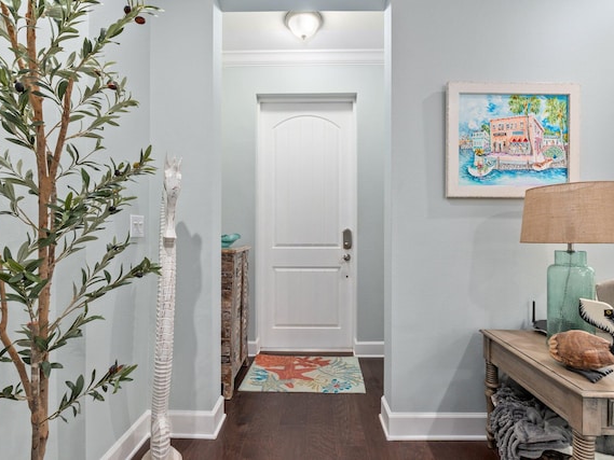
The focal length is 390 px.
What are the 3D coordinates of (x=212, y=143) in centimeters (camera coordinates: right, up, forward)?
(-54, 49, 222)

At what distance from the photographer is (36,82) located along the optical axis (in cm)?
92

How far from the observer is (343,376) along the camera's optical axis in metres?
3.02

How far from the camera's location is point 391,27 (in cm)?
216

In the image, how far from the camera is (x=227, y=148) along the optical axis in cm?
357

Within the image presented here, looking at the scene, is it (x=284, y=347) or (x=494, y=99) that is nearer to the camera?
(x=494, y=99)

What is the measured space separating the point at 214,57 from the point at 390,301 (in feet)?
5.56

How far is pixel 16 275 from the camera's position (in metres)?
0.86

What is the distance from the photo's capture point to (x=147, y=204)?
219cm

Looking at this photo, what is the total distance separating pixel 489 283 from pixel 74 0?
84.7 inches

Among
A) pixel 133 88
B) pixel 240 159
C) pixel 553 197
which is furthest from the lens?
pixel 240 159

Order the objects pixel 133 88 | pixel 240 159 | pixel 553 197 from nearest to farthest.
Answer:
1. pixel 553 197
2. pixel 133 88
3. pixel 240 159

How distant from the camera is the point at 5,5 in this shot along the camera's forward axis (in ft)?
3.08

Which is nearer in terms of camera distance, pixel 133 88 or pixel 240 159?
pixel 133 88

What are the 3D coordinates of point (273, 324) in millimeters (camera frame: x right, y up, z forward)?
(-313, -892, 3684)

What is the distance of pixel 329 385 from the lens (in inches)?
112

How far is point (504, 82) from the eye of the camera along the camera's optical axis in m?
2.14

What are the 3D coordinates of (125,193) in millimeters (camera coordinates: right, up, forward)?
(-914, 185, 1989)

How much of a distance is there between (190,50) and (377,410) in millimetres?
2434

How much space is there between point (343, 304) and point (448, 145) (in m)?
1.98

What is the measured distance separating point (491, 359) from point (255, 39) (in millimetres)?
2963

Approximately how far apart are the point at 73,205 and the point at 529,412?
199 cm

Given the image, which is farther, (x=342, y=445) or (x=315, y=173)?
(x=315, y=173)
